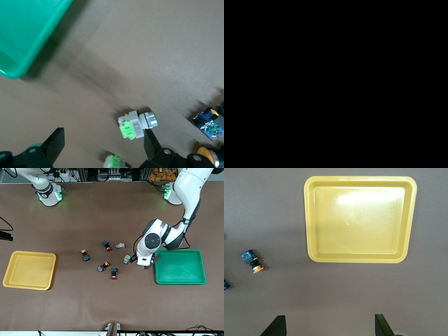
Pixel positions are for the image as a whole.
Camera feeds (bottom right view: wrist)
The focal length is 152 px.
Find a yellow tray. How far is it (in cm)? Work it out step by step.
Position in the image: (357, 259)
Endpoints: (305, 219), (412, 220)
Apparent size = √((412 - 305)² + (220 - 219)²) = 107 px
Real size ≈ 33.1 cm
Depth = focal length × real size / apparent size = 152 × 33.1 / 107 = 47.0 cm
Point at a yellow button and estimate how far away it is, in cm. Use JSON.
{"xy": [251, 262], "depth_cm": 52.4}
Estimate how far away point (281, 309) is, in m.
0.617
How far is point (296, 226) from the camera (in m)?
0.506
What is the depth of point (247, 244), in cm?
53.3
